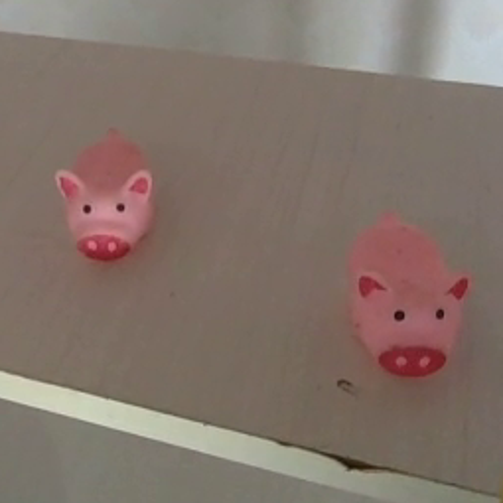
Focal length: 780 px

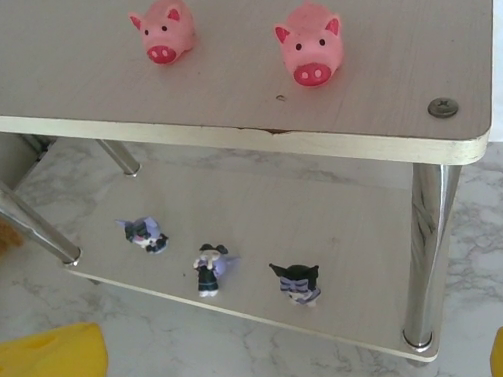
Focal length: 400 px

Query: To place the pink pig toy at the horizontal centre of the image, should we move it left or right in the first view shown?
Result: left
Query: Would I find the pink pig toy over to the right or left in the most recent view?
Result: left
